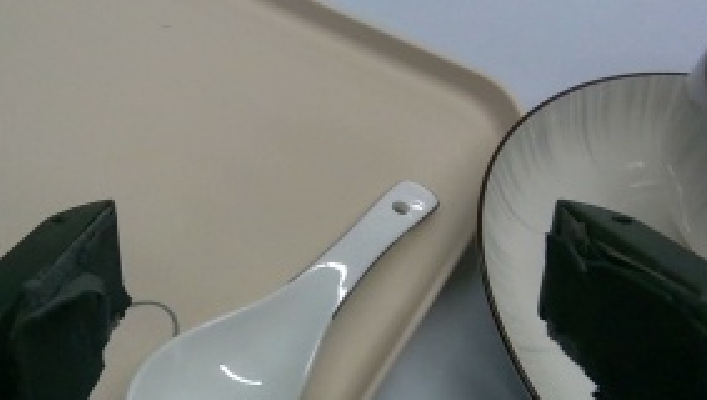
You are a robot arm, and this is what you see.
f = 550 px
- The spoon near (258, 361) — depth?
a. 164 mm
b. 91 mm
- a
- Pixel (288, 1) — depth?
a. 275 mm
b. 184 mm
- a
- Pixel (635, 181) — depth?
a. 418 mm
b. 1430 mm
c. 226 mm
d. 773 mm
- c
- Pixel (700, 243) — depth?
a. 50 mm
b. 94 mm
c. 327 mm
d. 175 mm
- d
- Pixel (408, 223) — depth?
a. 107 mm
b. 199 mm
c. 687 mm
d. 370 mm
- b
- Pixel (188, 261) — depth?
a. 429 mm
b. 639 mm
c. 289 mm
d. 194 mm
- d
